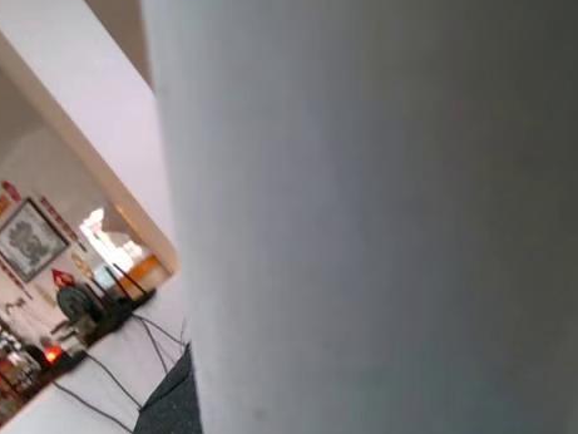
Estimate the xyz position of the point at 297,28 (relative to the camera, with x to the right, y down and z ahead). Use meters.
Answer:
(0.001, -0.015, 0.041)

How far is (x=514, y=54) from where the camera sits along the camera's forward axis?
3.9 cm

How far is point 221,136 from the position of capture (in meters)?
0.05

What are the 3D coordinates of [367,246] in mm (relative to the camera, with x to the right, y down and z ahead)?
(7, 3, 44)

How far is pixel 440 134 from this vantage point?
4.1cm

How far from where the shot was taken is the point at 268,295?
0.05 metres

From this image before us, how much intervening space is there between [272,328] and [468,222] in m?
0.02

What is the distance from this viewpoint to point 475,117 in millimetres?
41

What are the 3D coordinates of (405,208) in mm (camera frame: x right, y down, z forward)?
(10, -1, 43)

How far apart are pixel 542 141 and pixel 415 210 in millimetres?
11

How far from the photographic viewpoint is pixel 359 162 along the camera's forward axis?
0.139 ft

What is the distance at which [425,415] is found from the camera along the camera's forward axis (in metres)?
0.05

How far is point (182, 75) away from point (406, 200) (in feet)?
0.07

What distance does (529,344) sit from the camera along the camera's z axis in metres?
0.05

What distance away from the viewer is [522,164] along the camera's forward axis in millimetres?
41

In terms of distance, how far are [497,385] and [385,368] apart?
1.1 centimetres
